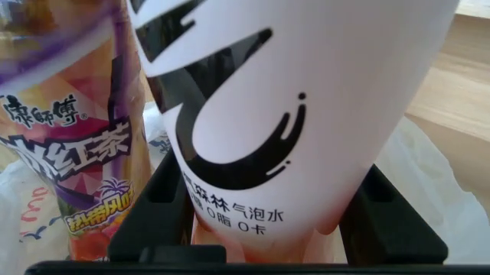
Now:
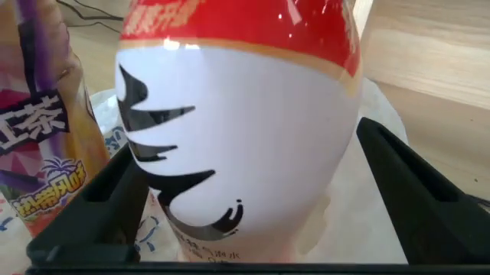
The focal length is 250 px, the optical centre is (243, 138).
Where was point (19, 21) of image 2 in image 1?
[114, 56]
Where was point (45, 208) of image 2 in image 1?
[93, 224]
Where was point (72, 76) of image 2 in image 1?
[139, 103]
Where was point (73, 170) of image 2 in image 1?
[126, 191]
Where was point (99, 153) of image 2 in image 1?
[147, 173]
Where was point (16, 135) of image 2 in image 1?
[88, 158]
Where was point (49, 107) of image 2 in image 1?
[120, 132]
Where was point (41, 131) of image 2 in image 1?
[108, 154]
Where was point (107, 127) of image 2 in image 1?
hidden
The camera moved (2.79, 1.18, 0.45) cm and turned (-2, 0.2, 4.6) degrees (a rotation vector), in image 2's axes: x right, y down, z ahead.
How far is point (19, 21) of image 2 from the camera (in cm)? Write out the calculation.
Match in image 1: (114, 56)
Lens distortion: small
Corrected for the turn = (114, 56) rotated by (2, -0.2, -4.6) degrees = (105, 57)
Disparity in x = 105 - 19 = 86 px
Pixels from centre = 105 - 243 = -138 px
Depth = (focal length · move right - pixels from centre · move ahead) / disparity = (250 · 2.79 - (-138) · 0.45) / 86 = (697.5 - (-62.1)) / 86 = 759.6 / 86 = 8.8 cm
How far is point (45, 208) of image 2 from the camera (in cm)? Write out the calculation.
Match in image 1: (93, 224)
Lens distortion: small
Corrected for the turn = (93, 224) rotated by (2, -0.2, -4.6) degrees = (101, 226)
Disparity in x = 101 - 45 = 56 px
Pixels from centre = 101 - 243 = -142 px
Depth = (focal length · move right - pixels from centre · move ahead) / disparity = (250 · 2.79 - (-142) · 0.45) / 56 = (697.5 - (-63.9)) / 56 = 761.4 / 56 = 13.6 cm
